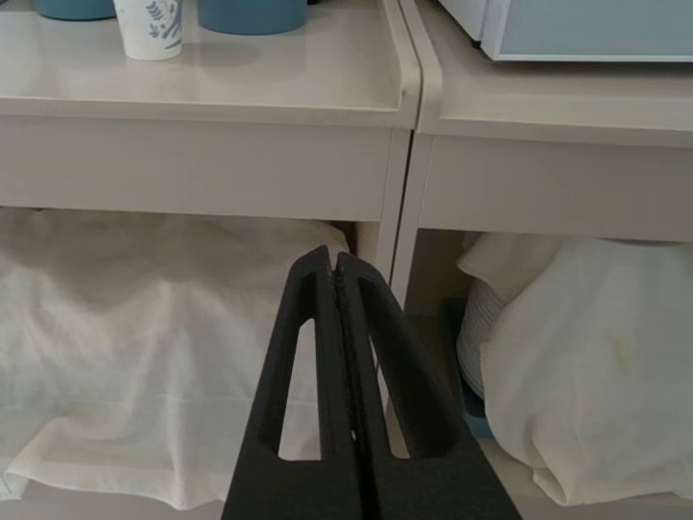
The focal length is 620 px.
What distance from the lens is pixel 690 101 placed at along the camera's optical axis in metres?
0.555

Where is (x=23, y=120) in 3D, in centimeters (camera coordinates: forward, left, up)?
(48.8, 26.2, 11.4)

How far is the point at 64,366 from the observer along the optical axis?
2.495 ft

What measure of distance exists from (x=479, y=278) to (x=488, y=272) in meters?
0.014

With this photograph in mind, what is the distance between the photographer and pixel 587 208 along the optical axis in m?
0.550

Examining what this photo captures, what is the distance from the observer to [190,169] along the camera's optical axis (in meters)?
0.521

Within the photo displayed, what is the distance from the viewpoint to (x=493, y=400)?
79.4cm

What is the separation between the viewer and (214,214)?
1.807 ft

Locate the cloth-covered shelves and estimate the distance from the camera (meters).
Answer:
(68, 349), 0.750 meters

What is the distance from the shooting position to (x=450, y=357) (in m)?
0.935

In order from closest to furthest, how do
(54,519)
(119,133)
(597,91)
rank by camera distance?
(119,133) < (597,91) < (54,519)

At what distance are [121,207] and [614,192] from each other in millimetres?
418

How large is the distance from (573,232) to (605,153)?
0.256 feet

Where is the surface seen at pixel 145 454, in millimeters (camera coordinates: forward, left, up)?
(764, 256, -248)

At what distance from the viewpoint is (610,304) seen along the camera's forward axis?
73.8 centimetres

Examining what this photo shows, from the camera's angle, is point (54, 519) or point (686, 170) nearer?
point (686, 170)

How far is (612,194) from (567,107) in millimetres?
82

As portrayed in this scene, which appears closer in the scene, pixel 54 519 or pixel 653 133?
pixel 653 133
